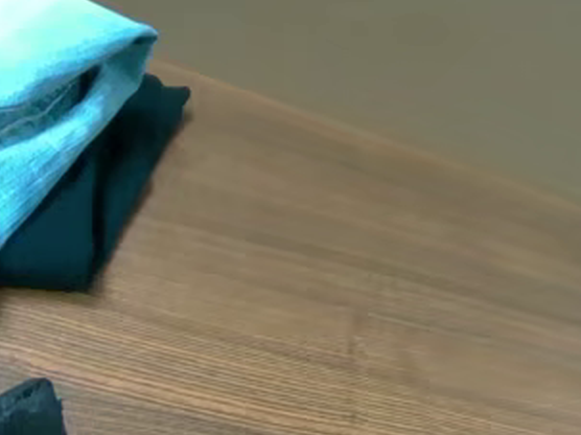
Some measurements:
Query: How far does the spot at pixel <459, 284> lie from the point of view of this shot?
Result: ~45.2 cm
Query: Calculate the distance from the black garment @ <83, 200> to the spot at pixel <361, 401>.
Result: ~18.3 cm
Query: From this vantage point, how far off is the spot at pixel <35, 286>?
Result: ~32.6 cm
